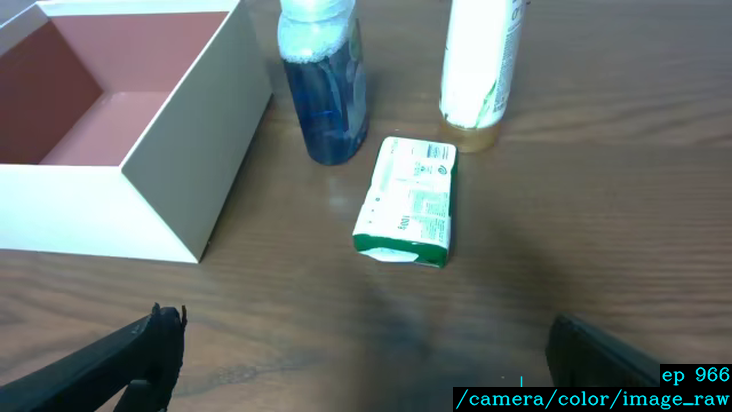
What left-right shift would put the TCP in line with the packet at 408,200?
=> The off-center distance of the packet at 408,200 from the gripper centerline is 27 mm to the right.
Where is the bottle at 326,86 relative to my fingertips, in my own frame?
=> To land the fingertips on the bottle at 326,86, translate the gripper 24 mm to the left, 41 mm up and 174 mm forward.
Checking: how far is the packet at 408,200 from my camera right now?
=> The camera is separated from the packet at 408,200 by 228 mm.
